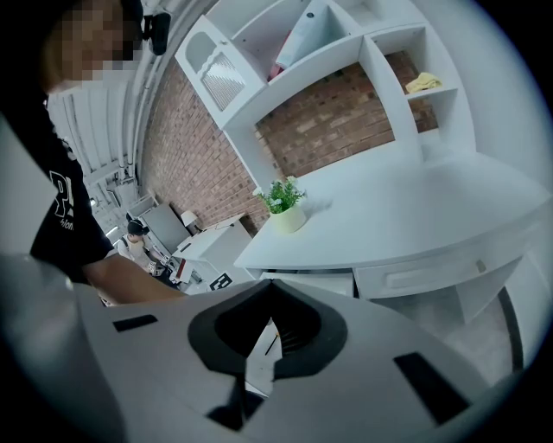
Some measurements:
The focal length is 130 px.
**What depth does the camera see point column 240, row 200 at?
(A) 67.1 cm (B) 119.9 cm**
(B) 119.9 cm

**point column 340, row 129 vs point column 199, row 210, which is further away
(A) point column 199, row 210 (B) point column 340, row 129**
(A) point column 199, row 210

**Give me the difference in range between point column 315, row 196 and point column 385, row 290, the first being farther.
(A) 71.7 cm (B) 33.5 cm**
(B) 33.5 cm

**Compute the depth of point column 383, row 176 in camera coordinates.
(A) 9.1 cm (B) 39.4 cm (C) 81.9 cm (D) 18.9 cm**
(B) 39.4 cm

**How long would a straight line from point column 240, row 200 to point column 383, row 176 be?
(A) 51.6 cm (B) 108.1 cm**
(B) 108.1 cm

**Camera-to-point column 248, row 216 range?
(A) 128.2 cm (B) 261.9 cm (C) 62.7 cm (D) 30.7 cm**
(A) 128.2 cm

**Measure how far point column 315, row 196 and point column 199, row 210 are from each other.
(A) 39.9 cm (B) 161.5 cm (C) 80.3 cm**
(B) 161.5 cm

